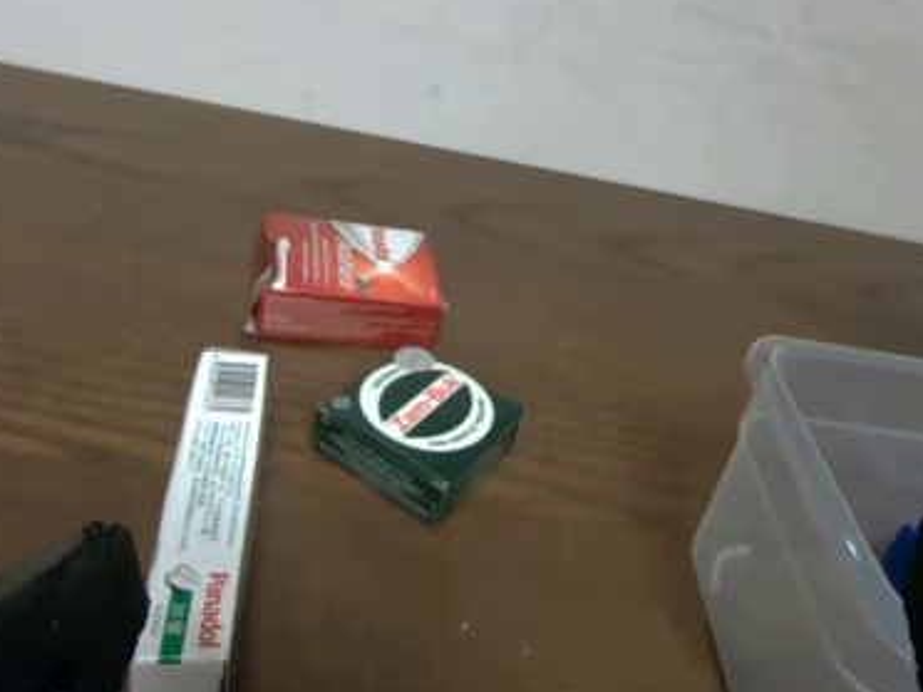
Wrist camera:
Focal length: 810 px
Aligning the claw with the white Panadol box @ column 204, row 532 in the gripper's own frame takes 3.3 inches to the left and 3.6 inches down.
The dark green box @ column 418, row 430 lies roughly 9.0 inches from the fingertips.
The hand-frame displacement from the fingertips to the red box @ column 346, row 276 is 3.0 inches to the left, 3.8 inches down and 10.8 inches forward.
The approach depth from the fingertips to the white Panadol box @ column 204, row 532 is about 4.0 inches.
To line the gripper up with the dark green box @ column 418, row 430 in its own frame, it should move 1.3 inches to the left and 4.9 inches down.
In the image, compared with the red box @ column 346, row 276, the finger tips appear lower.
